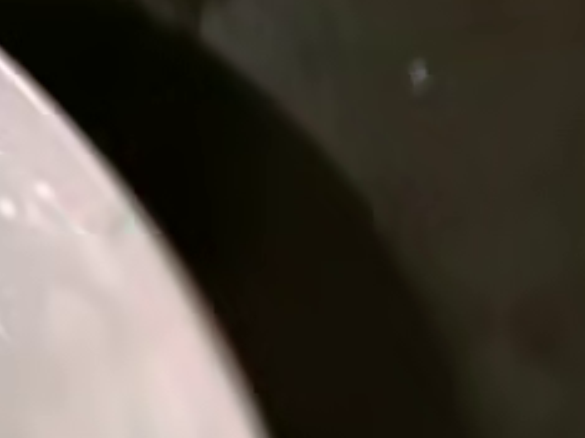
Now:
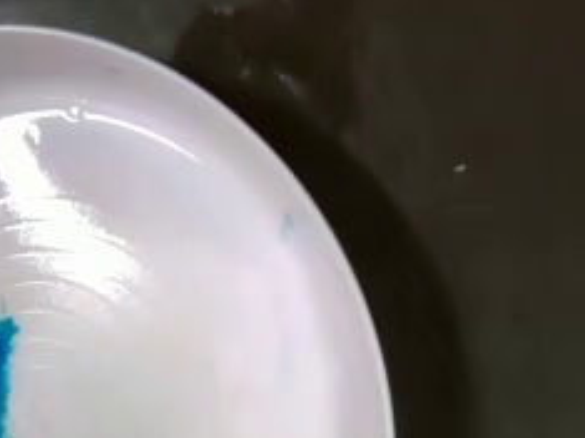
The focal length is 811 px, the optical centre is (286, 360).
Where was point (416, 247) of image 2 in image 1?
[347, 236]
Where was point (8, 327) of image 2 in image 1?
out of view
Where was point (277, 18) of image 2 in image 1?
out of view
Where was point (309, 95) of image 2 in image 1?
out of view
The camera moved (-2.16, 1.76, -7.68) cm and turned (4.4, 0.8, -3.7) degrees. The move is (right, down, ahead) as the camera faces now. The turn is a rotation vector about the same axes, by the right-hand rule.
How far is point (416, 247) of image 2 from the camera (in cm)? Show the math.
Same point in image 1: (347, 236)
Lens distortion: small
Corrected for the turn = (347, 236) rotated by (-4.4, -0.8, 3.7) degrees = (341, 303)
Disparity in x = 341 - 416 = -75 px
Pixels from centre = 341 - 286 = 55 px
Depth = (focal length × move right - pixels from centre × move ahead) / disparity = (811 × (-2.16) - 55 × (-7.68)) / (-75) = (-1751.76 - (-422.4)) / (-75) = -1329.36 / (-75) = 17.7 cm
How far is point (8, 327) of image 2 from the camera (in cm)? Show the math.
Same point in image 1: out of view, so can't triangulate
Estimated depth ≈ 20.5 cm
